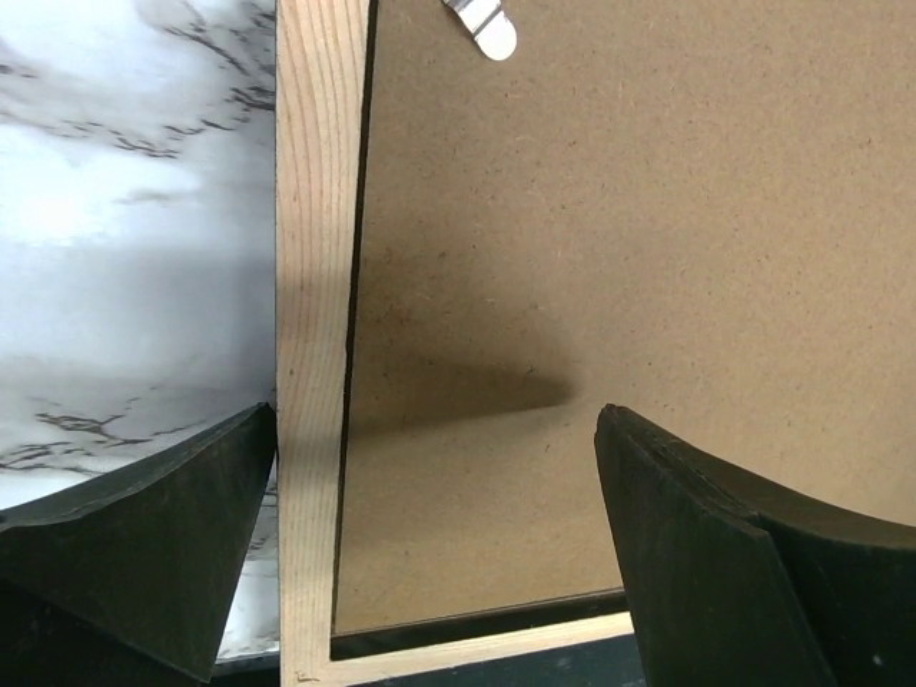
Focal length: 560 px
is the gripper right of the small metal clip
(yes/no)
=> no
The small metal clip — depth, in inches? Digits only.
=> 4.6
